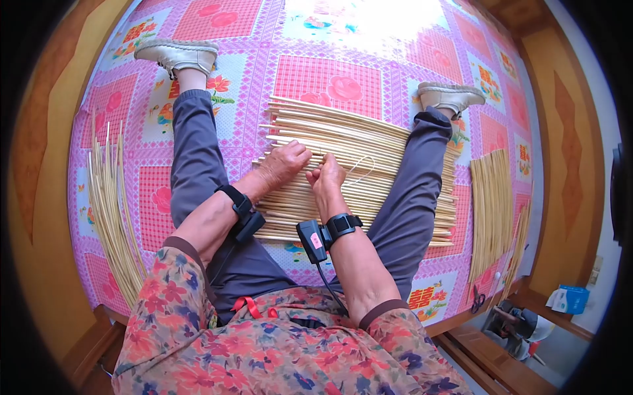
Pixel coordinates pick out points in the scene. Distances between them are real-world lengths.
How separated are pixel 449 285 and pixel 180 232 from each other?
826 millimetres

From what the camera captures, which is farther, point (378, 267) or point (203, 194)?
point (203, 194)

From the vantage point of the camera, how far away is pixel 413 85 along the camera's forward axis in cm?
50.7

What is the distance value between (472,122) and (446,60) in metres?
0.263

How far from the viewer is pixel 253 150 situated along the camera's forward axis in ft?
1.510

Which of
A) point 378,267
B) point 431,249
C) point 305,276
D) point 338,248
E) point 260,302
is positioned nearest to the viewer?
point 378,267

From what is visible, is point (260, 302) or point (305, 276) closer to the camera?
point (260, 302)

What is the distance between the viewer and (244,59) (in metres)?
0.424

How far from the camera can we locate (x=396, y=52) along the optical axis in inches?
19.15

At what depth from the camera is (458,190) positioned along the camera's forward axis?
22.32 inches

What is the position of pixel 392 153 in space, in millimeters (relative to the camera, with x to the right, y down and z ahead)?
(201, -111, 507)

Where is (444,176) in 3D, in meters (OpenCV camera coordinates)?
(0.393, -0.060, 0.533)

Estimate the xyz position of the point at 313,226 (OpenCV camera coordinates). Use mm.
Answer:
(-6, 49, 327)

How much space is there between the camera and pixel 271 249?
48.4cm

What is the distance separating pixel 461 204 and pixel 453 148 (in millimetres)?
193

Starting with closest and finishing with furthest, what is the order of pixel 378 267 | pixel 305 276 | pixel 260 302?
1. pixel 378 267
2. pixel 260 302
3. pixel 305 276

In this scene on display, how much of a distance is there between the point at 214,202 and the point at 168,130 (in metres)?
0.327

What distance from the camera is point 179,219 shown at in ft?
1.056

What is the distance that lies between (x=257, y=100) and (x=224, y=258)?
1.213 feet

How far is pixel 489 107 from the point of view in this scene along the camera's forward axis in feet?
1.937

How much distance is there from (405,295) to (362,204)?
0.257 m

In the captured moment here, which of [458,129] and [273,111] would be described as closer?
[273,111]

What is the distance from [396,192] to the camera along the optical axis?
1.521 ft
